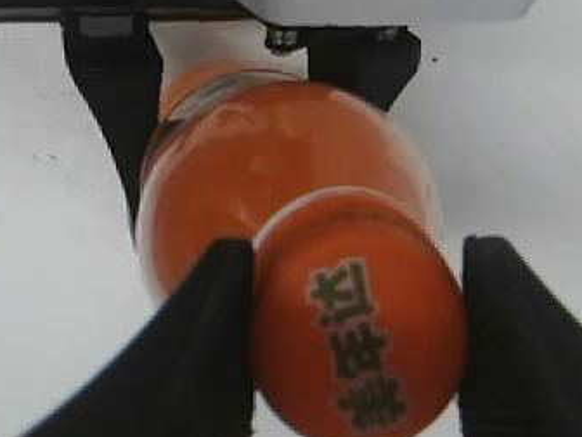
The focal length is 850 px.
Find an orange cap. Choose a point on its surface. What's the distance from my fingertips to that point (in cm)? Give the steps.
Where the fingertips would meet: at (361, 304), depth ≈ 12.1 cm
Orange cap: at (359, 307), depth ≈ 10.3 cm
Ahead = object depth - fingertip depth = 10.3 - 12.1 = -1.8 cm
Right of the fingertips ≈ 0.0 cm
Down from the fingertips ≈ -0.3 cm
Distance = √(ahead² + right² + down²) = √((-1.8)² + 0.0² + (-0.3)²) = 1.8 cm
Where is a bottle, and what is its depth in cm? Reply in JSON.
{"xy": [267, 156], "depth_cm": 15.2}
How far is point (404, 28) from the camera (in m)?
0.255
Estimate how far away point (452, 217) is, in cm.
36.5
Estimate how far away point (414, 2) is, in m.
0.169
